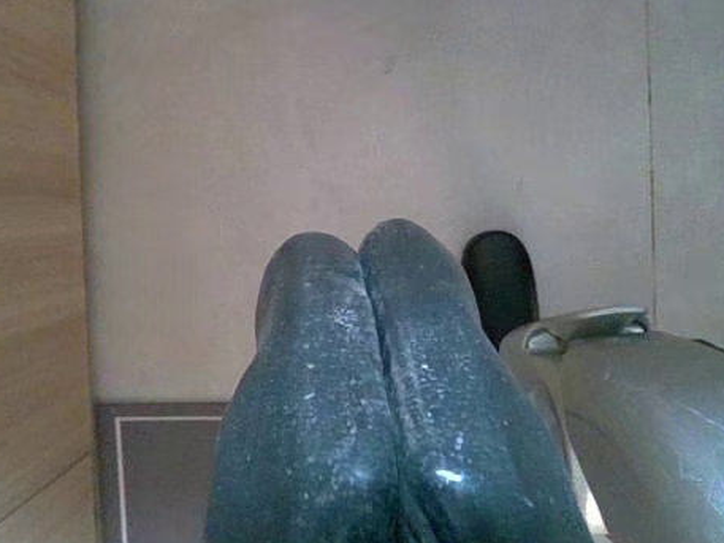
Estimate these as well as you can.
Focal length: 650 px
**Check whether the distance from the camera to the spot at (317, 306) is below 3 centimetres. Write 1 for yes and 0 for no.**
0

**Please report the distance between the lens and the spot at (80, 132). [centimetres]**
61.4 centimetres

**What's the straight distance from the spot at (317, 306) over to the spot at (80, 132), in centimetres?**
62.9 centimetres

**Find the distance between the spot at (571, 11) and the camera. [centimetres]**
59.3 centimetres

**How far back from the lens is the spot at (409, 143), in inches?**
24.1 inches

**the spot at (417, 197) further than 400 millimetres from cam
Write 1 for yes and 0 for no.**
1

